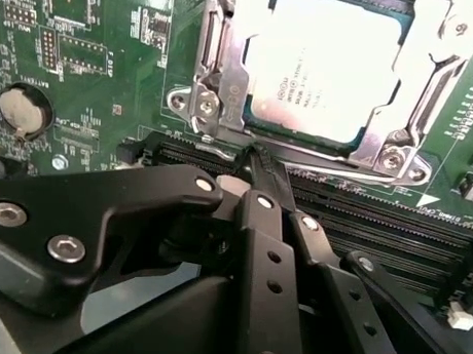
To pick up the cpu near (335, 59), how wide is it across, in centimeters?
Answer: 4.8 centimeters, roughly.
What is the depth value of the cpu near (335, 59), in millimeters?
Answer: Around 129 millimeters.
